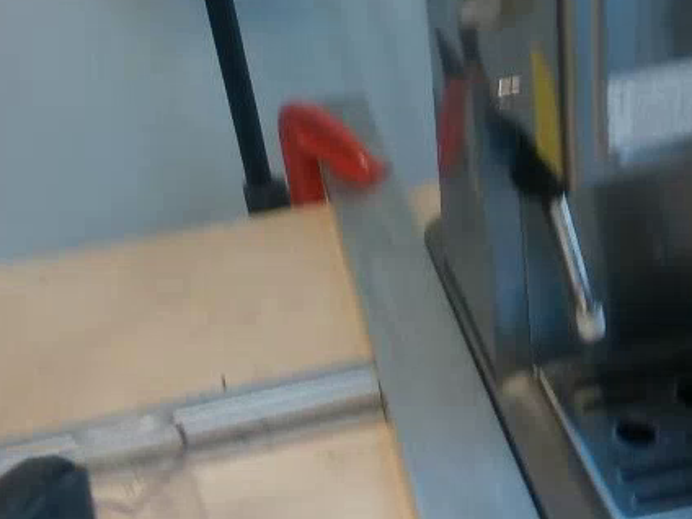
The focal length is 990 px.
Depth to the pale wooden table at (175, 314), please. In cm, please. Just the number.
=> 70.4
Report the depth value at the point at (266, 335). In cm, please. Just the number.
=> 66.5
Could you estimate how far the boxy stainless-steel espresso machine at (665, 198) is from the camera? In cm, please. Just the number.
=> 48.0
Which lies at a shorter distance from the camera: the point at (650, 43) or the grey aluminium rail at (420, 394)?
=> point at (650, 43)
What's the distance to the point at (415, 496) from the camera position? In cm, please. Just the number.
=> 42.9
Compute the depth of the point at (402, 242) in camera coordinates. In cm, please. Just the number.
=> 64.0
